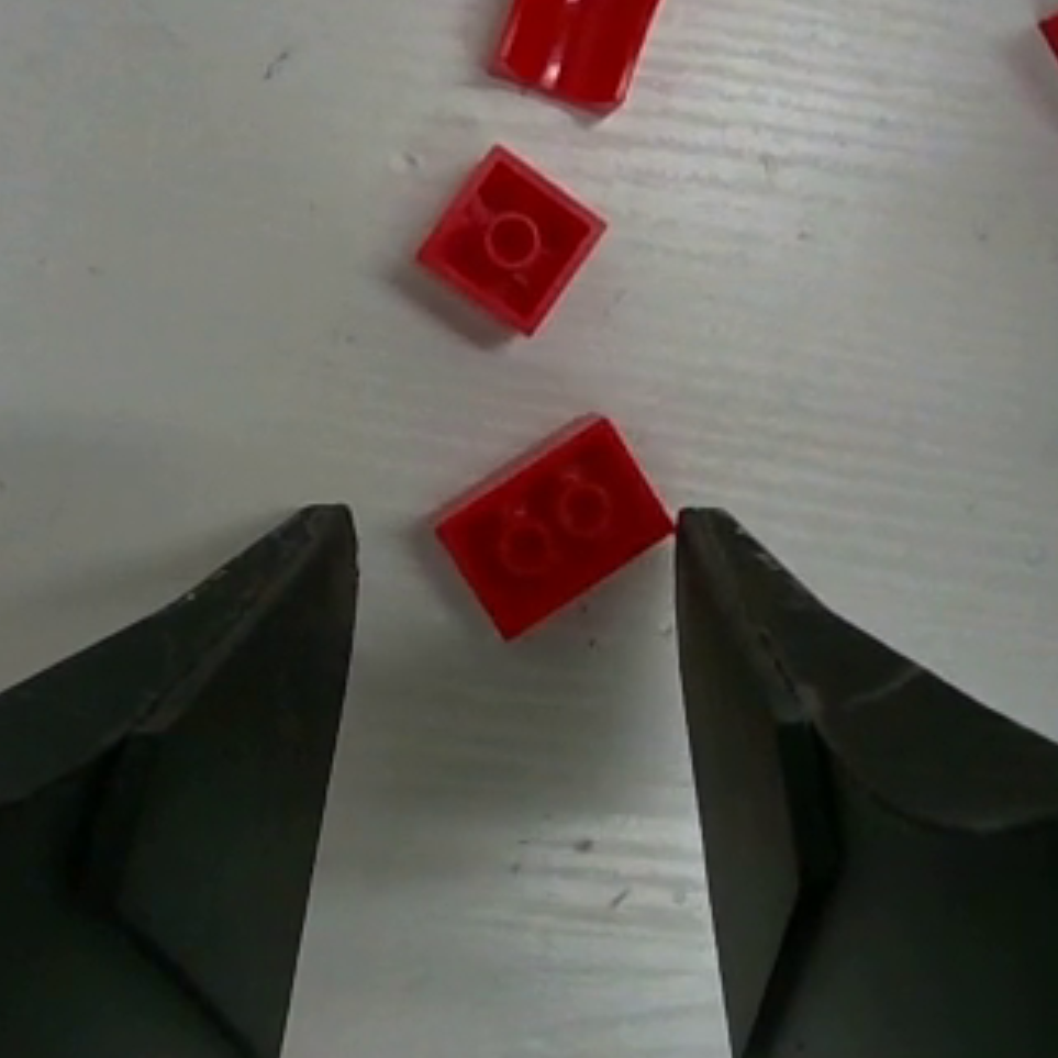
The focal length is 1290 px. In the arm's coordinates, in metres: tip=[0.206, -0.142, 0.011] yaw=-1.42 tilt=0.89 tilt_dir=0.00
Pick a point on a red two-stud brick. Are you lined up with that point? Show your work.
Red two-stud brick: pixel (555, 525)
Where the gripper would land if lowered vertically: (530, 524)
Offset right in the picture ≈ 0.003 m
Offset up in the picture ≈ 0.000 m
Picture right, in the arm's axes = (cos(yaw), sin(yaw)) = (cos(-1.42), sin(-1.42)) = (0.150, -0.989)
Picture up, in the arm's axes = (-sin(yaw), cos(yaw)) = (0.989, 0.150)
Move = offset right · picture right + offset up · picture up = 0.003 · (0.150, -0.989) + 0.000 · (0.989, 0.150) = (0.000, -0.003) m
Target = tip + move = (0.206, -0.142) + (0.000, -0.003) = (0.206, -0.145) m
Length of the move = √(0.000² + (-0.003)²) = 0.003 m
Lined up (within 0.02 m)? 0.003 < 0.02, so yes
